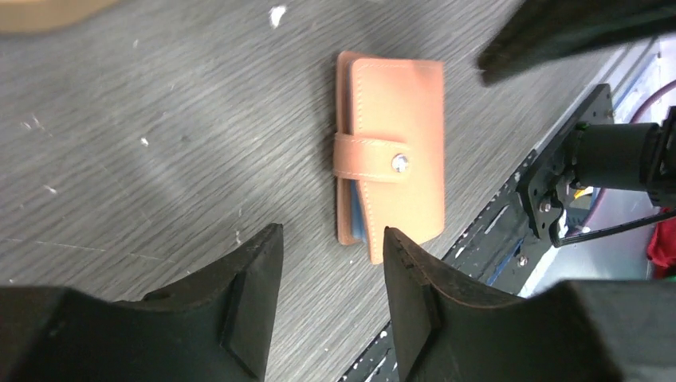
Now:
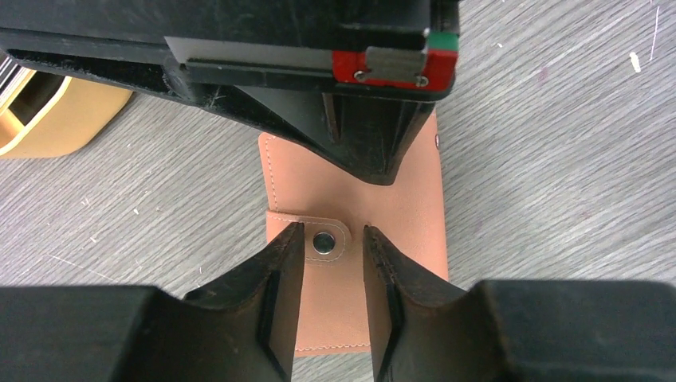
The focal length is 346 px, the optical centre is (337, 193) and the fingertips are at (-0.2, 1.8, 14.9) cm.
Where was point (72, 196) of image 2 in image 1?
[1, 111]
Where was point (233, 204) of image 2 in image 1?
[281, 133]
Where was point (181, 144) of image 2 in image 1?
[221, 56]
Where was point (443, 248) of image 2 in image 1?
[442, 168]
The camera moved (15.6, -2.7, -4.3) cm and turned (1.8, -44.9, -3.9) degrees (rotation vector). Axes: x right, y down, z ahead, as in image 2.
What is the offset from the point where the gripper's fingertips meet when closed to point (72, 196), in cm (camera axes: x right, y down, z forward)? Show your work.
Match in image 1: (1, 111)
Lens distortion: small
With the camera's turn undone = (1, 111) rotated by (-1.8, 44.9, 3.9) degrees = (346, 136)
Disparity in x = 346 − 72 = 274 px
Pixels from centre = 346 − 337 = 9 px
Depth = (focal length × move right − pixels from centre × move ahead) / disparity = (346 × 15.6 − 9 × (-4.3)) / 274 = (5397.6 − (-38.7)) / 274 = 5436.3 / 274 = 19.8 cm
Right of the camera ≈ -15.4 cm
Down from the camera ≈ 0.2 cm
From the fingertips = (right, down, depth) − fingertips = (-15.4, 0.2, 19.8) − (-0.2, 1.8, 14.9) = (-15.2, -1.6, 4.9) cm
Between the fingers? no
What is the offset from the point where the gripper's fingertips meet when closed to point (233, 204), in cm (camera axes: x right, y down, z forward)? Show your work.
Match in image 1: (281, 133)
Lens distortion: small
With the camera's turn undone = (281, 133) rotated by (-1.8, 44.9, 3.9) degrees = (590, 139)
Disparity in x = 590 − 233 = 357 px
Pixels from centre = 590 − 337 = 253 px
Depth = (focal length × move right − pixels from centre × move ahead) / disparity = (346 × 15.6 − 253 × (-4.3)) / 357 = (5397.6 − (-1087.9)) / 357 = 6485.5 / 357 = 18.2 cm
Right of the camera = (x − centre x) × depth / focal length = (233 − 337) × 18.2 / 346 = -5.5 cm
Down from the camera = (y − centre y) × depth / focal length = (204 − 193) × 18.2 / 346 = 0.6 cm
From the fingertips = (right, down, depth) − fingertips = (-5.5, 0.6, 18.2) − (-0.2, 1.8, 14.9) = (-5.3, -1.2, 3.3) cm
Between the fingers? no
